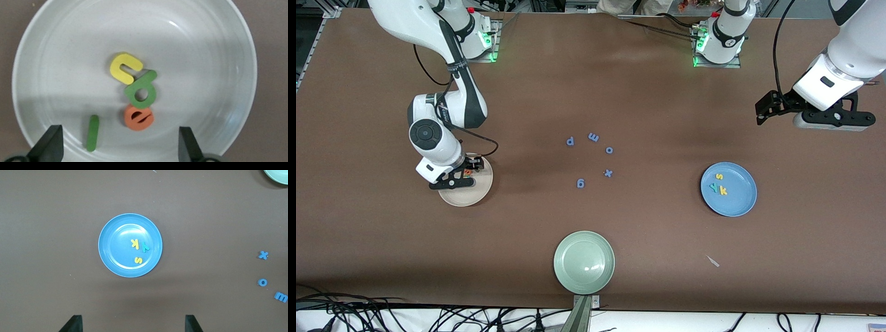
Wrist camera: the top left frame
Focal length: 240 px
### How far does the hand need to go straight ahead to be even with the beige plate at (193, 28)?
Around 0.055 metres forward.

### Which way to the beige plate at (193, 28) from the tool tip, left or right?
The beige plate at (193, 28)? right.

